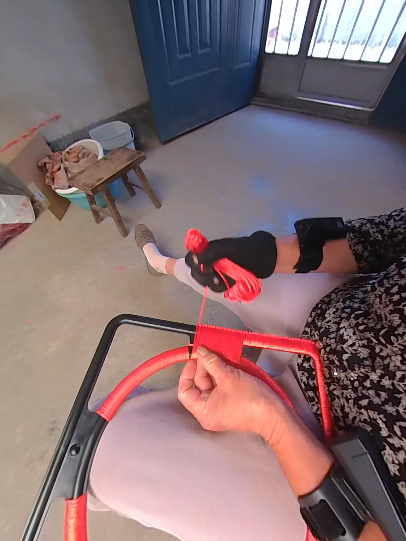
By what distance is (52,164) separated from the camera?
1141mm

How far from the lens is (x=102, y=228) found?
46.33 inches

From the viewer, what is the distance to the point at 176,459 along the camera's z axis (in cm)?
22.5

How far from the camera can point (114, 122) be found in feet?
4.270

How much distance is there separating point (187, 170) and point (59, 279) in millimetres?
1077

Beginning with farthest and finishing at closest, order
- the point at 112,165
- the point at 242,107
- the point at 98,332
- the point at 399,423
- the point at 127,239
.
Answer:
the point at 242,107 > the point at 127,239 > the point at 112,165 > the point at 98,332 > the point at 399,423

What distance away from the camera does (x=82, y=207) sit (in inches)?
50.67

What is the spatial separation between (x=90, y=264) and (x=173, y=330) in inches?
36.49

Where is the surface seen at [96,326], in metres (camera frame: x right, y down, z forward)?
(-0.438, 0.232, 0.836)

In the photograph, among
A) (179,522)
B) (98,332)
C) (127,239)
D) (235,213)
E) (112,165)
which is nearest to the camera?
(179,522)

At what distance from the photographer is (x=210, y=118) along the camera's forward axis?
1668 mm

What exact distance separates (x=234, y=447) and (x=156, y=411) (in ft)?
0.343

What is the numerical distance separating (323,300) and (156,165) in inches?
61.02

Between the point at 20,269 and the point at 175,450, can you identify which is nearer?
the point at 175,450

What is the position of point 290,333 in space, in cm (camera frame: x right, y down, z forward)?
(16.6, 12.0, 38.6)

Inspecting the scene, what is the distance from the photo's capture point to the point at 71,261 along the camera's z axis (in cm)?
105.1

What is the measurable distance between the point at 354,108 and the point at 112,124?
1.694 meters

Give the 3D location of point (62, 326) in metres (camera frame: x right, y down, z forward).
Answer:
(-0.607, 0.241, 0.874)

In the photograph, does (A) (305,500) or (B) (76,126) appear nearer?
(A) (305,500)

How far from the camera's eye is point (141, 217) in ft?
3.892

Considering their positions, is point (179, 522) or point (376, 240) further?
point (376, 240)

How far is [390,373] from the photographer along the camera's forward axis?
0.616ft

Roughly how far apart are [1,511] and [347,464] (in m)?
0.946
